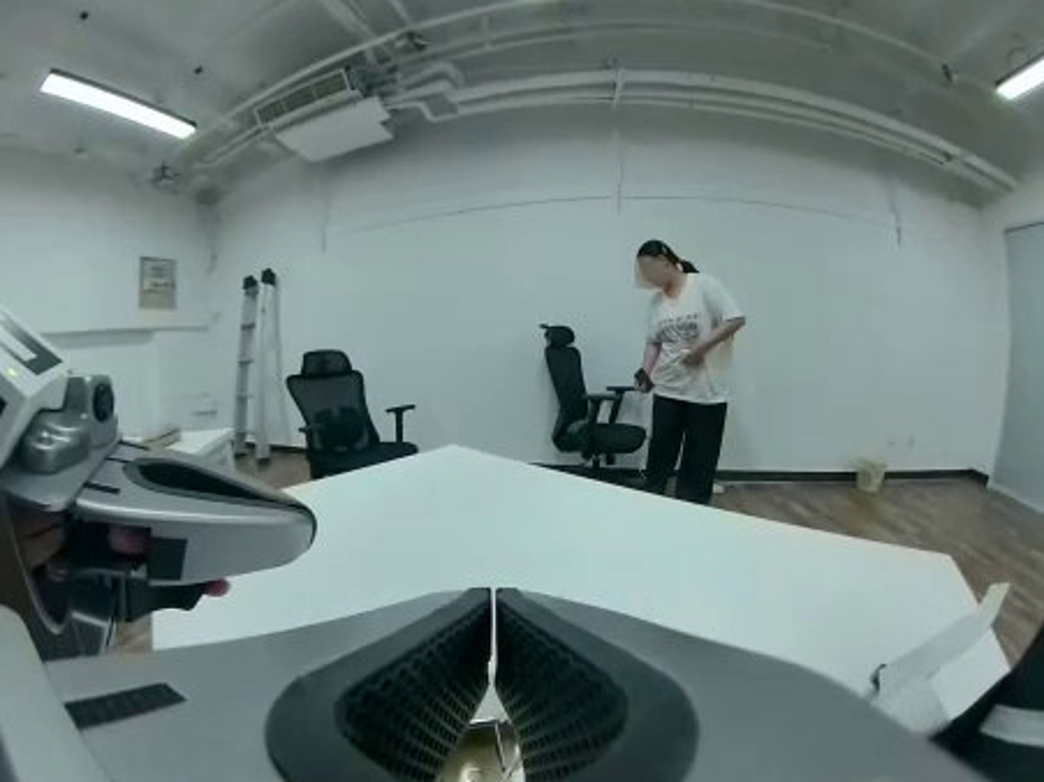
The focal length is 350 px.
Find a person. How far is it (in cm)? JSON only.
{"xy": [686, 369], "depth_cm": 171.5}
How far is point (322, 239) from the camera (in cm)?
276.4
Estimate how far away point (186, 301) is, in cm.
288.1
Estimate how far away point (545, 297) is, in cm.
248.2
